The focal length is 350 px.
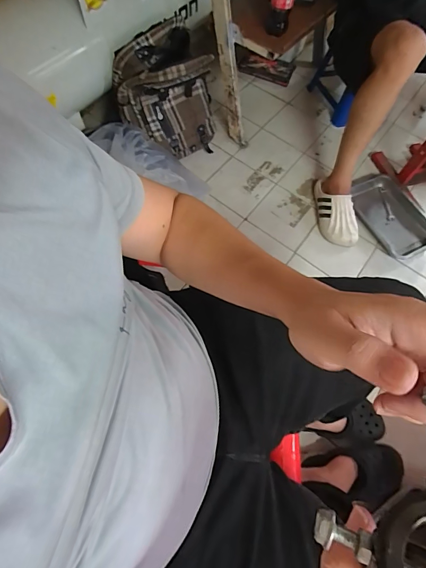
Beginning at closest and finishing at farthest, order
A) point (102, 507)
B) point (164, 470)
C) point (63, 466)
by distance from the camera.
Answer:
point (63, 466) < point (102, 507) < point (164, 470)

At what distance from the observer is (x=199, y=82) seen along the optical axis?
106.6 cm

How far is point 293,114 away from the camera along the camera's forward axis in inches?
53.46

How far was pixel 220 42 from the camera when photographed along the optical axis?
3.097 ft

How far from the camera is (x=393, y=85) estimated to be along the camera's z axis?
2.727 ft

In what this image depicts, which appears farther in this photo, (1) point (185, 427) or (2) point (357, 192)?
(2) point (357, 192)

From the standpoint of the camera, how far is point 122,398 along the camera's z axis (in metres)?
0.299

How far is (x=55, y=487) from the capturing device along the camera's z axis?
21.2 cm

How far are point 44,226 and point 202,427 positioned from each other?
248 millimetres

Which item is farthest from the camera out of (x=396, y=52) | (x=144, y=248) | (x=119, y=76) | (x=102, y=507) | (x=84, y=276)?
(x=119, y=76)

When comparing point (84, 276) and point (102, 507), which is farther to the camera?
point (102, 507)

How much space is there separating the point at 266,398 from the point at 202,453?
0.401 ft

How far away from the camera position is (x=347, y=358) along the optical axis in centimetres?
18.2

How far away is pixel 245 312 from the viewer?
0.490 m

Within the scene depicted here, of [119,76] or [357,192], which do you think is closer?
[119,76]

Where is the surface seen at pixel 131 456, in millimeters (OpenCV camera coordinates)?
(-66, 134, 300)

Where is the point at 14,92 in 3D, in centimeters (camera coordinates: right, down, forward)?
(-13.2, -12.7, 21.6)

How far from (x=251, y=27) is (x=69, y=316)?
41.28 inches

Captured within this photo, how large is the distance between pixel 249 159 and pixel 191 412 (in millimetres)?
1071

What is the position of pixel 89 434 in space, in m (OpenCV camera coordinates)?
(-0.077, 0.092, 0.232)

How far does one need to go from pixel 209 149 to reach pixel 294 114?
0.418m

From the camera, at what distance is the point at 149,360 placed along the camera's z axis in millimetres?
334

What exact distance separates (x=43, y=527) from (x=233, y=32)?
3.667 ft
